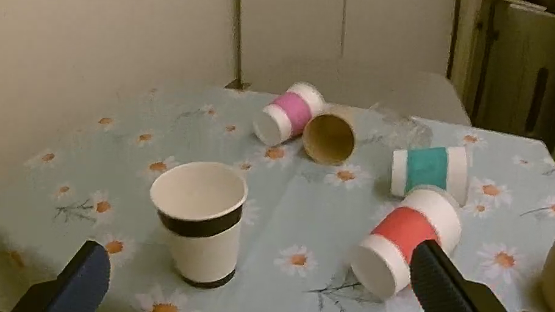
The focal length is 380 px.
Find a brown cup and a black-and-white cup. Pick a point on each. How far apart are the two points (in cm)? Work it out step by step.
Brown cup: pixel (327, 137), depth ≈ 49.0 cm
Black-and-white cup: pixel (199, 198), depth ≈ 27.8 cm
Gap across the image ≈ 14.5 cm
Depth gap = 49.0 − 27.8 = 21.2 cm
Total distance = √(gap across the image² + depth gap²) = √(14.5² + 21.2²) = 25.7 cm
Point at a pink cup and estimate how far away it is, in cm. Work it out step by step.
Position in the image: (286, 115)
Edge pixels: (259, 139), (318, 92)
Span in the image = √((318 − 259)² + (139 − 92)²) = 75 px
Actual span ≈ 11.2 cm
Distance from the camera = focal length × actual span / span in the image = 380 × 11.2 / 75 = 56.7 cm
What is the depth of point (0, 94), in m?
0.695
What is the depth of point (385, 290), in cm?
27.6
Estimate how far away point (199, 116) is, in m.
0.630
